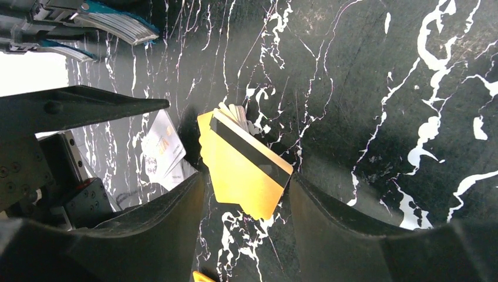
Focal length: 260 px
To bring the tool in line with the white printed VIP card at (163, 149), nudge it left.
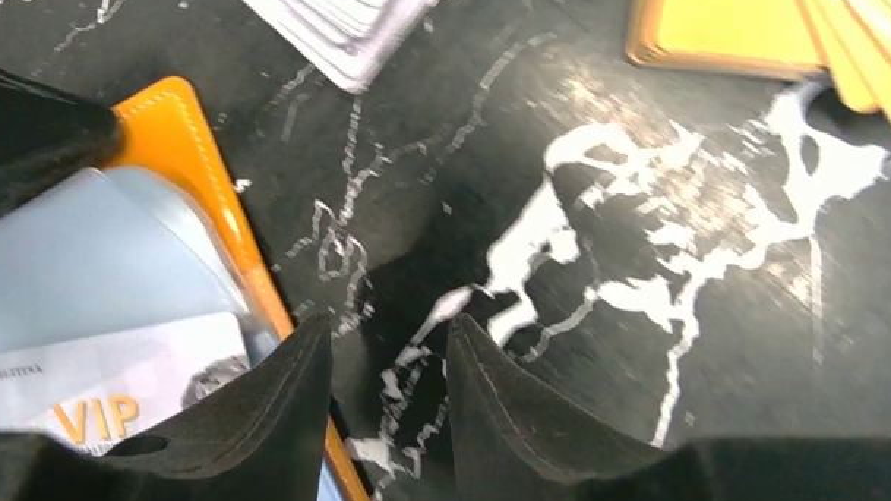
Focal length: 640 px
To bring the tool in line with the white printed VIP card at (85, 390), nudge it left.
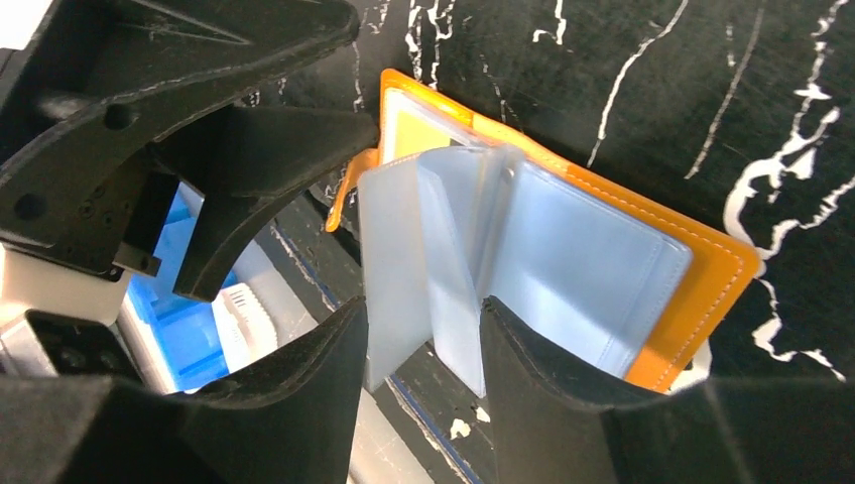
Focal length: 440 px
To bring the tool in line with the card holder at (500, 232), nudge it right.
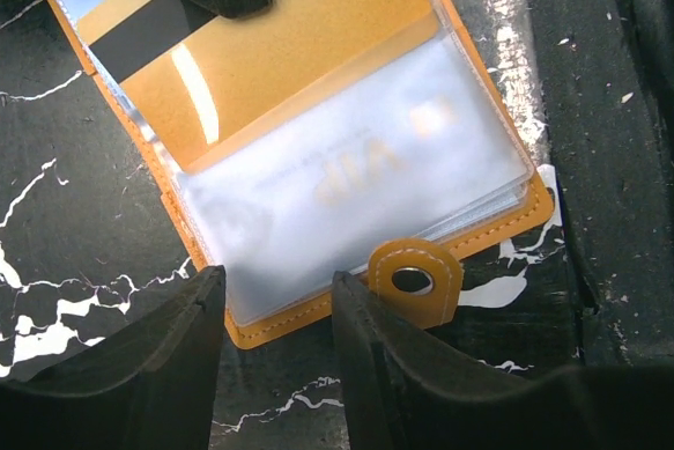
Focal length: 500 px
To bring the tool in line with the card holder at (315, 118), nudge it right.
